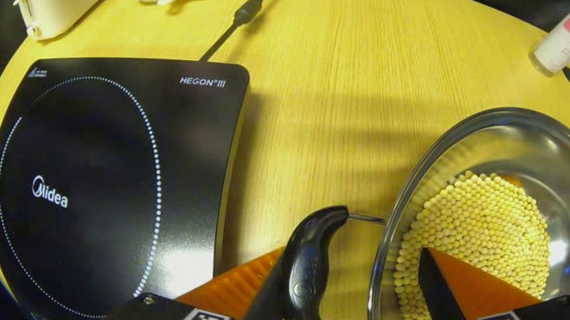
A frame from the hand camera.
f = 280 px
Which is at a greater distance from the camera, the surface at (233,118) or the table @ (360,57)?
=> table @ (360,57)
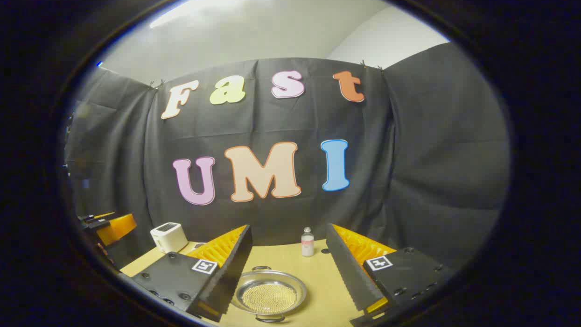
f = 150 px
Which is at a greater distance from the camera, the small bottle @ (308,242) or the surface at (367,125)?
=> surface at (367,125)
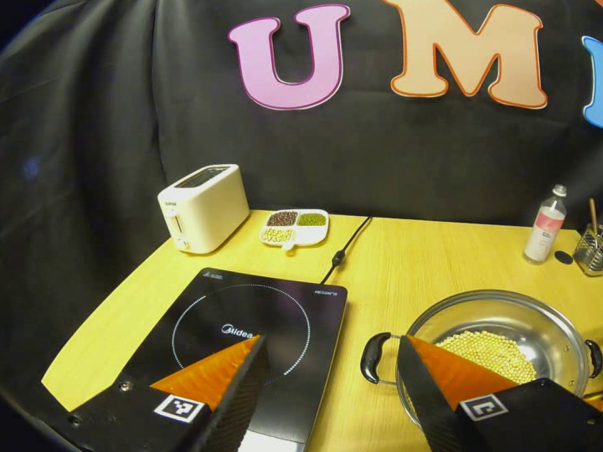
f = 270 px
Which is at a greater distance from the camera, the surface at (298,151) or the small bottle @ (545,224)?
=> surface at (298,151)
